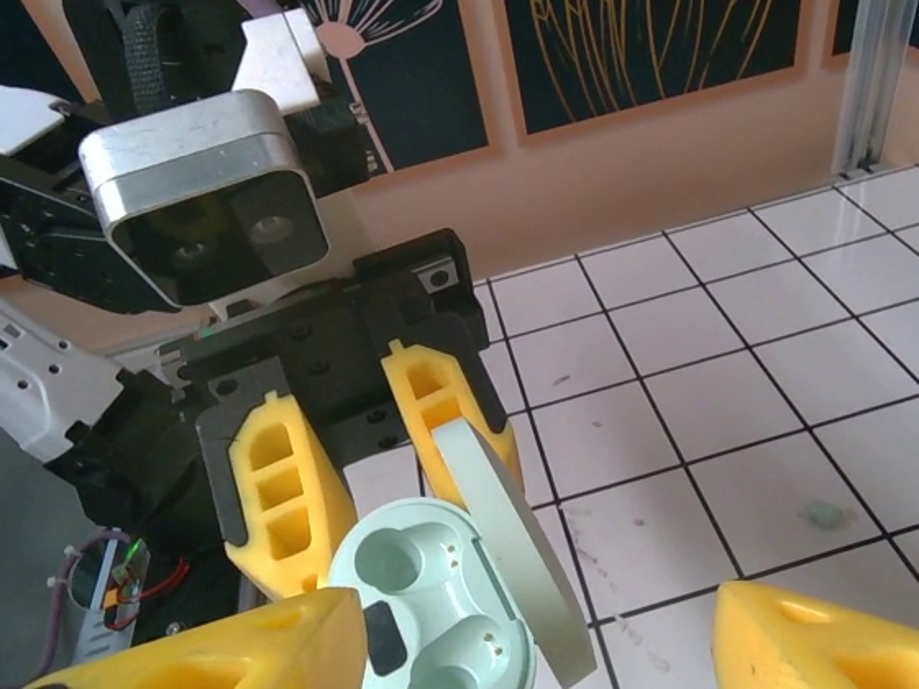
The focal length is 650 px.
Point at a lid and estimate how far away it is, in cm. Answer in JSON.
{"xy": [516, 545], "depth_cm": 11.5}
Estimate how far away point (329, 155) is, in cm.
15.1
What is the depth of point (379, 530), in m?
0.156
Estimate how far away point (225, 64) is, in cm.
19.9
